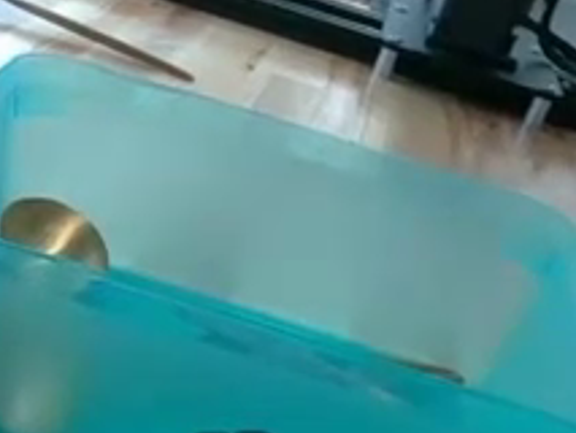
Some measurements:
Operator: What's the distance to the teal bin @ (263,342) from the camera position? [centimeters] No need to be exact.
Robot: 18
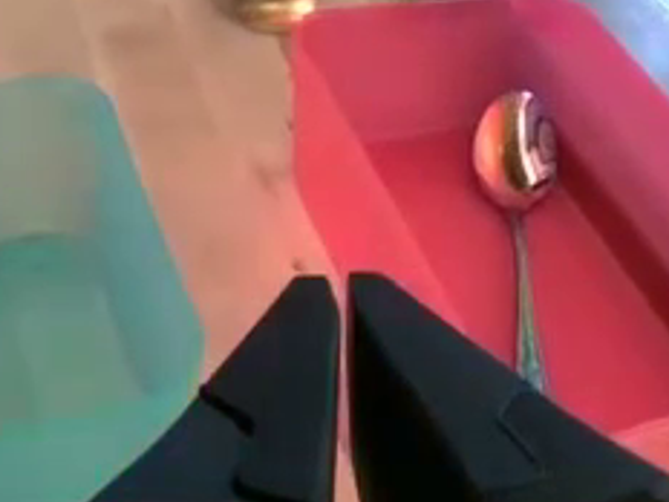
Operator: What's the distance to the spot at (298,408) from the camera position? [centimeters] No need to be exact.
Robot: 7
